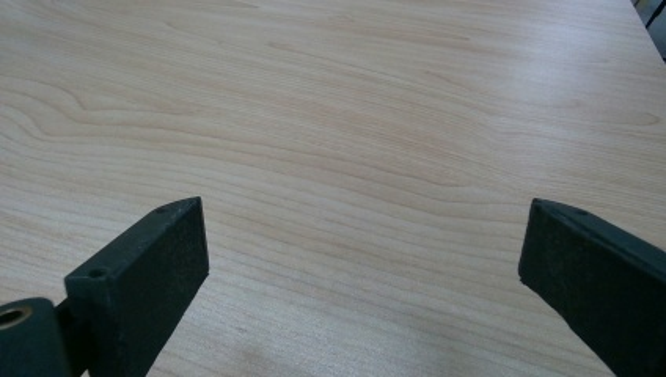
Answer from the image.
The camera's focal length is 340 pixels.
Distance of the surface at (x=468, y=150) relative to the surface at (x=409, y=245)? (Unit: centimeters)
7.2

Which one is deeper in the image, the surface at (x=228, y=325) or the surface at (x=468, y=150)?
surface at (x=468, y=150)

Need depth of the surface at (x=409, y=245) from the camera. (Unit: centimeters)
14.6

